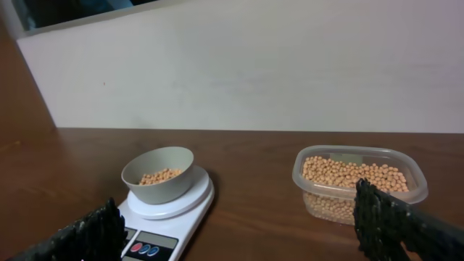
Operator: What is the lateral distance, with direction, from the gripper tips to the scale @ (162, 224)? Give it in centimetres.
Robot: Left 10.2 cm.
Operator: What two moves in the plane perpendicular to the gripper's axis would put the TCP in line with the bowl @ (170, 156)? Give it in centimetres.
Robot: Left 11.6 cm; down 16.2 cm.
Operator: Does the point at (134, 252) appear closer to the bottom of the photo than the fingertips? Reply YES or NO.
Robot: YES.
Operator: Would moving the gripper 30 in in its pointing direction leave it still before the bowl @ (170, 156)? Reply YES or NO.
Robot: NO.
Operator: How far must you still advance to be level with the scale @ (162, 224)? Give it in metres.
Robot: Approximately 0.187 m.
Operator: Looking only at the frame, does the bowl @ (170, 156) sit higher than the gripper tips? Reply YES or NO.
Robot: YES.
